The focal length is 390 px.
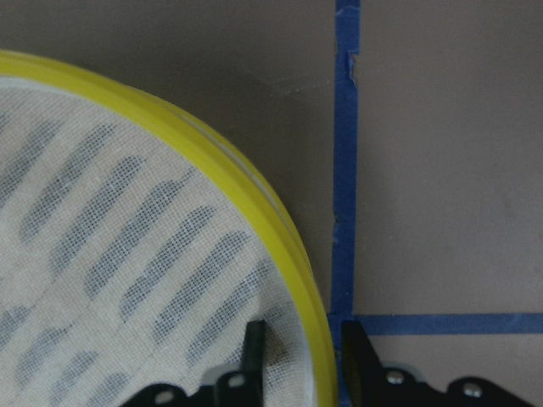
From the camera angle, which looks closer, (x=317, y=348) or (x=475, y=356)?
(x=317, y=348)

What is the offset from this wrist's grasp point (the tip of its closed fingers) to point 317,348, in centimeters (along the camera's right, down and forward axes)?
(0.2, -1.3, -3.6)

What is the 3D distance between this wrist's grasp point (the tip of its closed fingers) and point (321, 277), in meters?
0.031

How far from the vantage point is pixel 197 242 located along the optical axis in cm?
14.7

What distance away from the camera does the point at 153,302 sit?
0.151 metres

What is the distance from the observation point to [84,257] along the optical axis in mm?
149

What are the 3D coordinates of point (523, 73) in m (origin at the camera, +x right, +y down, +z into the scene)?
(0.102, -0.053, 0.162)

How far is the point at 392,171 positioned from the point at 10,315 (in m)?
0.164

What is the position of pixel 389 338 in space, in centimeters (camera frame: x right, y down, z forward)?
(5.2, 6.3, 17.9)

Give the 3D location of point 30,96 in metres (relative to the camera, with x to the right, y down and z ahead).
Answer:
(-0.086, -0.037, 0.137)

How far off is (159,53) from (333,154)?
8.3 cm

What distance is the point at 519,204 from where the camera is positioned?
0.170 metres

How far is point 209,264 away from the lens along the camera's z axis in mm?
148

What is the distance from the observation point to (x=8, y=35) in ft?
0.522

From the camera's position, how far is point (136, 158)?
14.2 centimetres

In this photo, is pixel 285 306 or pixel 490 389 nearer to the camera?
pixel 490 389

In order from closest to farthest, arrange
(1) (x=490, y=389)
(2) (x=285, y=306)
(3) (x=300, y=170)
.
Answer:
(1) (x=490, y=389)
(2) (x=285, y=306)
(3) (x=300, y=170)

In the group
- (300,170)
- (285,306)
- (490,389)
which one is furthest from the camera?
(300,170)

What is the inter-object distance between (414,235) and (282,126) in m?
0.075

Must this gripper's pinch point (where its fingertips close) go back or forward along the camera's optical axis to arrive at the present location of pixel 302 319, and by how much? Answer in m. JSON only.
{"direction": "back", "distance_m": 0.036}

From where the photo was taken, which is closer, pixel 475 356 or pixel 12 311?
pixel 12 311

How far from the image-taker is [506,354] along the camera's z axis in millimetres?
181

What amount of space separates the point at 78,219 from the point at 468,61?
0.167 m

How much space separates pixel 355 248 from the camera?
0.173 metres

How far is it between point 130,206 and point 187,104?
49 mm

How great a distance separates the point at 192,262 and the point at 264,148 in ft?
0.182

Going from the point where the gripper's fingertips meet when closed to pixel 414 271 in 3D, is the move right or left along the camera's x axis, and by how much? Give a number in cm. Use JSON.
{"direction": "right", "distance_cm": 5.1}
